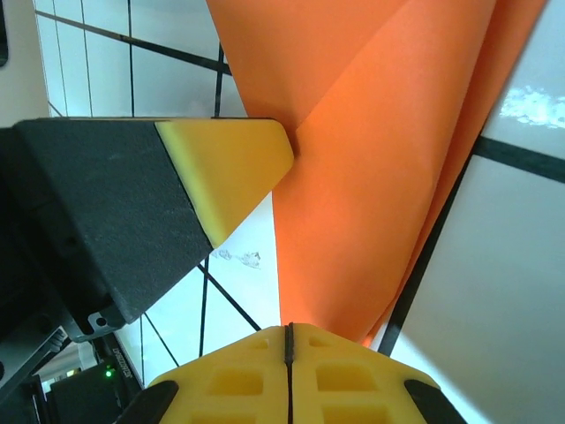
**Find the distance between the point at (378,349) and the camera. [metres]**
0.103 metres.

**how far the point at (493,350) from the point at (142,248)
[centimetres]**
8.7 centimetres.

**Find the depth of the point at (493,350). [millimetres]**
77 millimetres.

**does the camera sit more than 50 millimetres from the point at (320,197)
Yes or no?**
Yes.

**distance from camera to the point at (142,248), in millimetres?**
91 millimetres.

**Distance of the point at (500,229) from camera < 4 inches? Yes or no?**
Yes.

